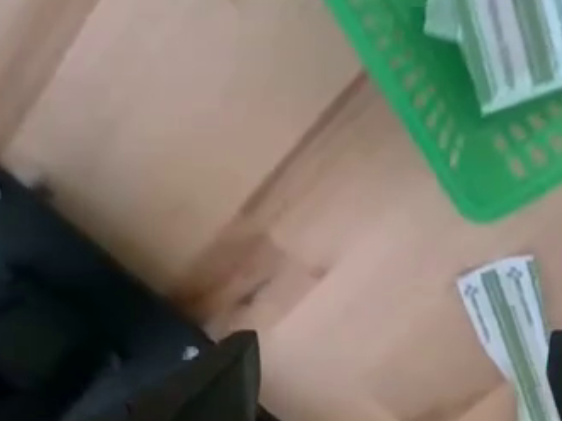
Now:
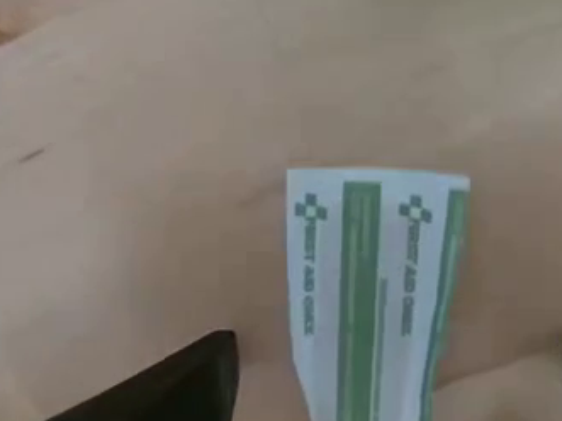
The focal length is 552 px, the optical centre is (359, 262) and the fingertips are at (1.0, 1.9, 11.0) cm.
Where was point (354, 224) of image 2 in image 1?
[490, 290]
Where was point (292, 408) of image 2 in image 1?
[493, 372]
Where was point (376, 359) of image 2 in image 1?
[522, 338]
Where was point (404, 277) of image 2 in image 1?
[521, 301]
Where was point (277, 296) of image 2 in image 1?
[469, 329]
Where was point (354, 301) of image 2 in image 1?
[502, 319]
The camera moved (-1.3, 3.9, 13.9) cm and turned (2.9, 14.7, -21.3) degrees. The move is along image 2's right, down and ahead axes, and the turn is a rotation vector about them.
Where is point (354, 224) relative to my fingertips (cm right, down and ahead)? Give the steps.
Same point in image 1: (490, 290)
Lens distortion: small
With the camera's turn undone = (490, 290) rotated by (-2.9, -14.7, 21.3) degrees = (326, 336)
Shift in y = 336 − 224 = 112 px
Pixels from centre = 336 − 262 = 74 px
Depth = (focal length × move down − pixels from centre × move ahead) ÷ shift = (552 × 3.9 − 74 × 13.9) ÷ 112 = (2152.8 − 1028.6) ÷ 112 = 1124.2 ÷ 112 = 10.0 cm
Right of the camera = (x − centre x) × depth ÷ focal length = (354 − 359) × 10.0 ÷ 552 = -0.1 cm
Down from the camera = (y − centre y) × depth ÷ focal length = (224 − 262) × 10.0 ÷ 552 = -0.7 cm
From the fingertips = (right, down, depth) − fingertips = (-0.1, -0.7, 10.0) − (1.0, 1.9, 11.0) = (-1.1, -2.6, -1.0) cm
Is that point where the fingertips would close? no
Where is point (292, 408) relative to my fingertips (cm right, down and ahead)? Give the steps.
Same point in image 1: (493, 372)
Lens distortion: small
With the camera's turn undone = (493, 372) rotated by (-2.9, -14.7, 21.3) degrees = (299, 414)
Shift in x = 299 − 292 = 7 px, too small to triangulate
Depth by eye ≈ 11.8 cm
Right of the camera = (x − centre x) × depth ÷ focal length = (292 − 359) × 11.8 ÷ 552 = -1.4 cm
Down from the camera = (y − centre y) × depth ÷ focal length = (408 − 262) × 11.8 ÷ 552 = 3.1 cm
From the fingertips = (right, down, depth) − fingertips = (-1.4, 3.1, 11.8) − (1.0, 1.9, 11.0) = (-2.4, 1.2, 0.8) cm
Is that point where the fingertips would close? maybe
